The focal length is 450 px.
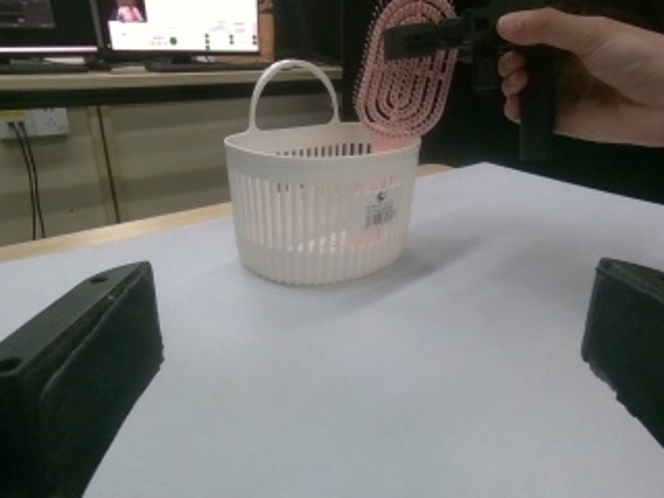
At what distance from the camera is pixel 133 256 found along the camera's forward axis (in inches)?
14.87

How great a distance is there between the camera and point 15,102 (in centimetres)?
94.0

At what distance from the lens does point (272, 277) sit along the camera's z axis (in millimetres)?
344

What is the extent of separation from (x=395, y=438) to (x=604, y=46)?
0.265 m

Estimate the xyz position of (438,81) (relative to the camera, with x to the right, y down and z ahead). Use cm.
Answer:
(8.4, -13.2, 35.6)

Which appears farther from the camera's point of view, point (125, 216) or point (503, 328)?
point (125, 216)

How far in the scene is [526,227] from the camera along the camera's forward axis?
467 millimetres

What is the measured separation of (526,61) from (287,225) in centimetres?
20.9

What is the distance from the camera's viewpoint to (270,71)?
1.162 feet

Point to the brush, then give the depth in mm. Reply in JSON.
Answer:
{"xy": [405, 86], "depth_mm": 352}

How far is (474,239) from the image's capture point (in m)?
0.435

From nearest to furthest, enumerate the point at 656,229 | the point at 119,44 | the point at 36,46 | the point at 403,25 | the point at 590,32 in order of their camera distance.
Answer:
the point at 590,32 < the point at 403,25 < the point at 656,229 < the point at 36,46 < the point at 119,44

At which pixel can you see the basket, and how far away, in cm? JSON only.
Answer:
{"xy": [322, 218], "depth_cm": 31.4}

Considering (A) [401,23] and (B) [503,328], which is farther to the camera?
(A) [401,23]

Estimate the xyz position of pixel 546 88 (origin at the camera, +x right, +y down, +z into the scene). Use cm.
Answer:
(15.5, -11.6, 32.5)

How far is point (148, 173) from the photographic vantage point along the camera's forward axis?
1.488 metres

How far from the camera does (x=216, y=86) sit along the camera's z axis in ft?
4.366

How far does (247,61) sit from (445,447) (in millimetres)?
1904

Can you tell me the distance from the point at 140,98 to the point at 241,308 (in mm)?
992
